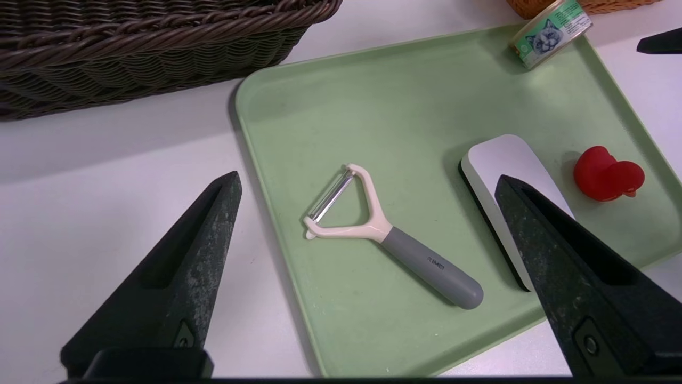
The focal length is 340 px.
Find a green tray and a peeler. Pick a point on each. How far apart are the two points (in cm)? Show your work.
Green tray: pixel (387, 108), depth ≈ 31.1 cm
Peeler: pixel (446, 278), depth ≈ 24.9 cm
Difference in the image plane ≈ 14.3 cm
Depth difference = 31.1 − 24.9 = 6.2 cm
Straight-line distance = √(difference in the image plane² + depth difference²) = √(14.3² + 6.2²) = 15.6 cm
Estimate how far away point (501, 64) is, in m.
0.354
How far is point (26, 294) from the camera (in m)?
0.221
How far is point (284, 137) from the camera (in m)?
0.285
